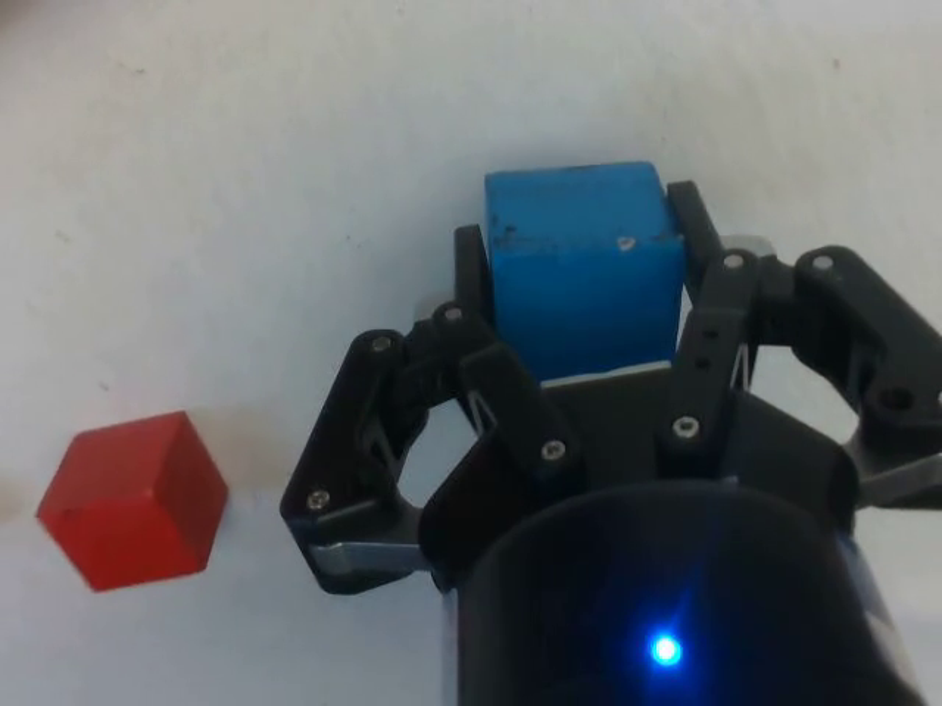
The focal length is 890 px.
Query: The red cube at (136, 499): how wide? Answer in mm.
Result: I'd estimate 77mm.
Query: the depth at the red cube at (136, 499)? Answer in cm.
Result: I'd say 34.2cm.
